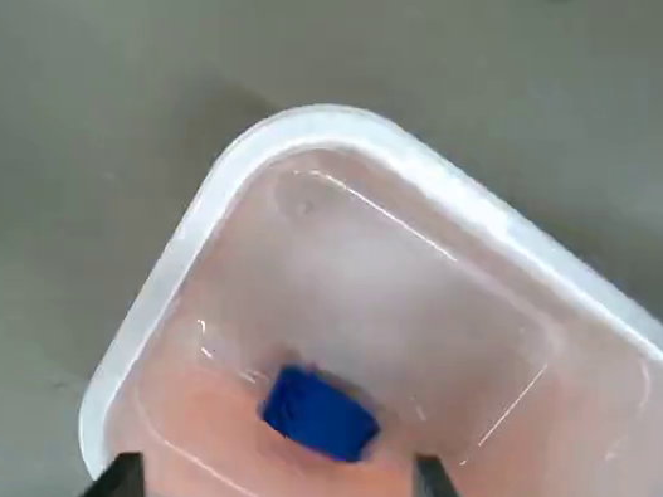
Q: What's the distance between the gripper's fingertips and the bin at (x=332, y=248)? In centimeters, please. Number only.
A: 22.6
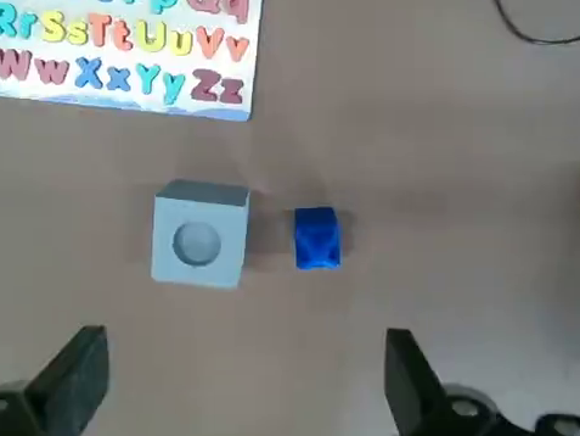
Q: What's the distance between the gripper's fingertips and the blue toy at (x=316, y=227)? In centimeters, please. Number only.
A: 34.1
